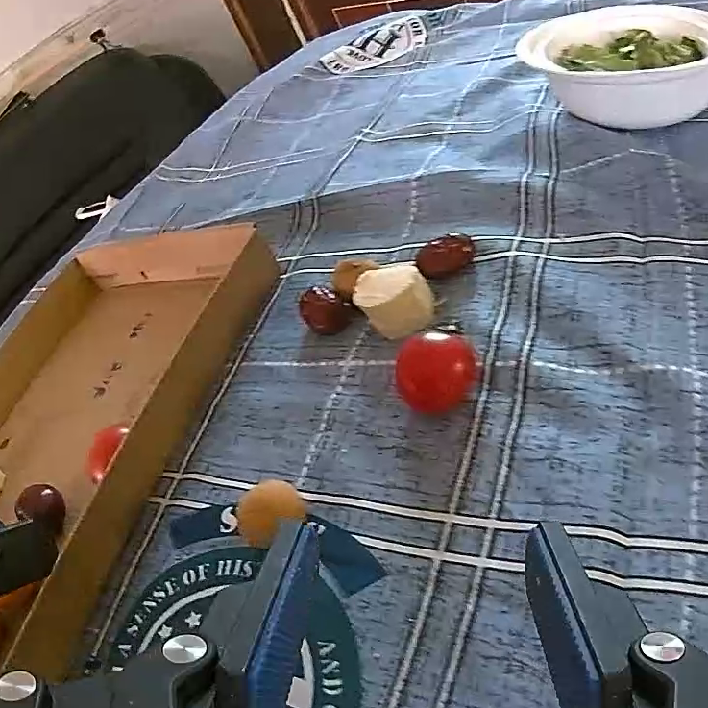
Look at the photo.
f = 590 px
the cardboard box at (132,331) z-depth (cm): 36.5
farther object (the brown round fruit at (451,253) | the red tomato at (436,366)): brown round fruit
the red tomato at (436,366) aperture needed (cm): 3.2
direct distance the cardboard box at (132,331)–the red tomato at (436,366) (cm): 24.3
